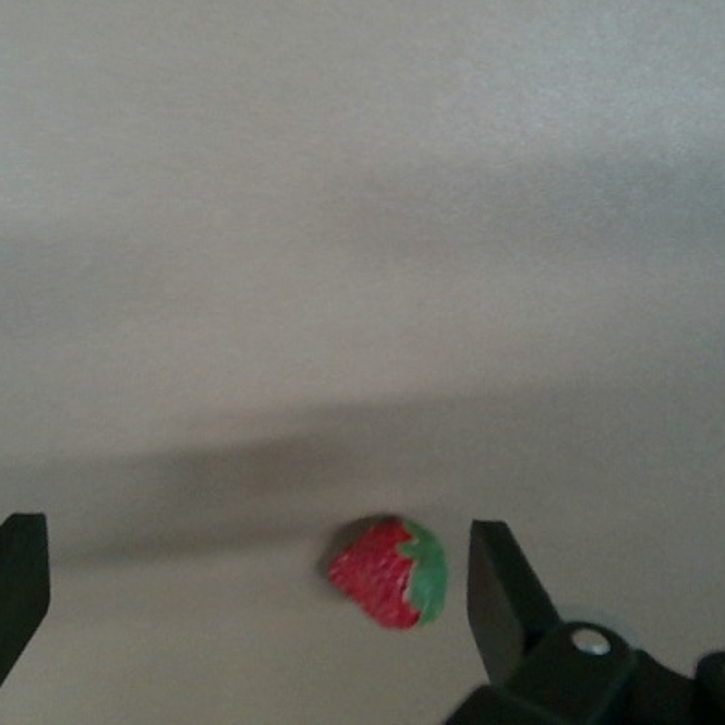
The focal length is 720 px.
**Set the gripper width for the strawberry: how wide is it? I need it in millimeters. Tell me briefly.**
My estimate is 32 millimeters.

**Tell me how far into the scene the strawberry sits, measured from the camera. I need it in millimeters. Tell me briefly.**
216 millimeters, roughly.

